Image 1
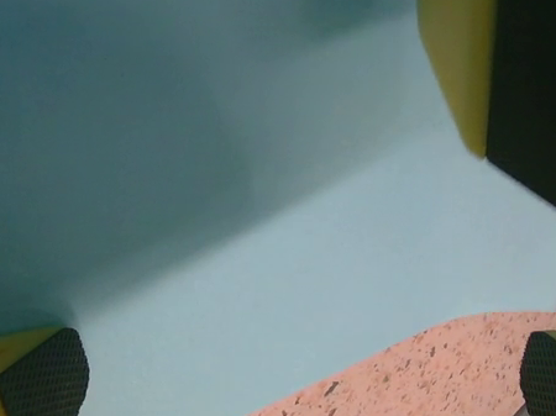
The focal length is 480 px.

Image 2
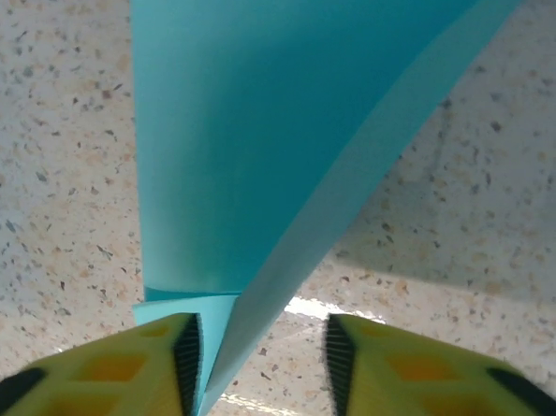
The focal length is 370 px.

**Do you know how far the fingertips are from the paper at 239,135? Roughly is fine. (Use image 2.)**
Measured at the fingertips, my distance to the paper at 239,135 is 2in.

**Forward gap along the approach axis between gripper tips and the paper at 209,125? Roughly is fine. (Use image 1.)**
The gripper's remaining advance to be level with the paper at 209,125 is 1in.

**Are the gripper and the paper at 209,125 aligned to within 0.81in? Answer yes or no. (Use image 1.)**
No.

